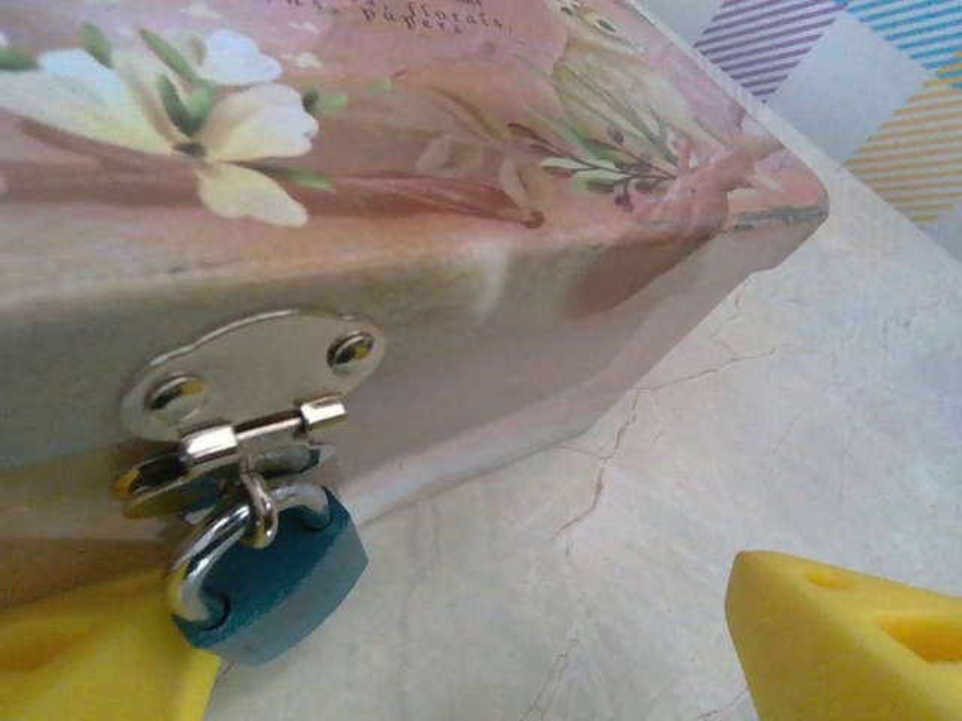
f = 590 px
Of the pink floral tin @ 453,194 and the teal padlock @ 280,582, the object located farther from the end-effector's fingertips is the pink floral tin.
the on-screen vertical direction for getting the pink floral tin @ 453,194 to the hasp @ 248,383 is down
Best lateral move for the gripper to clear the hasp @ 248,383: right.
